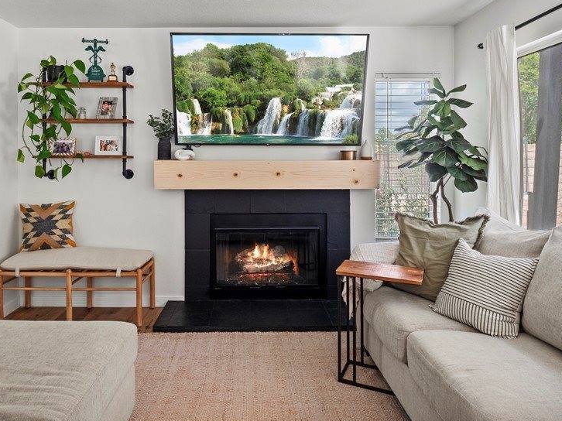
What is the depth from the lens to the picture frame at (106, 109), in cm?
307.0
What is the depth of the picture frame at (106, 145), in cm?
306.0
